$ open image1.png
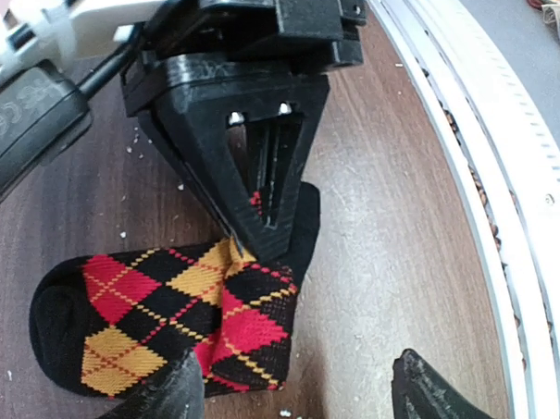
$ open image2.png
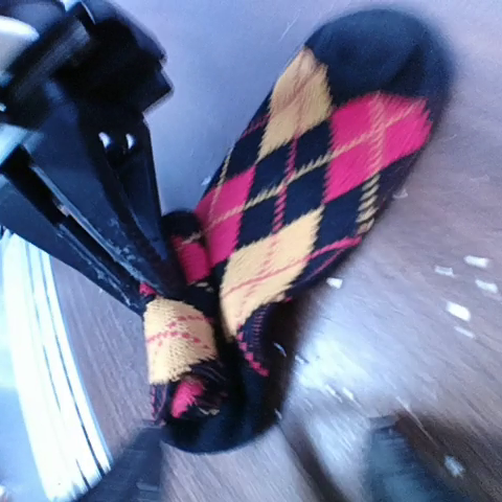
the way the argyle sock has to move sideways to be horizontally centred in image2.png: left.
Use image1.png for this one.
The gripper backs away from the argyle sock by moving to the right.
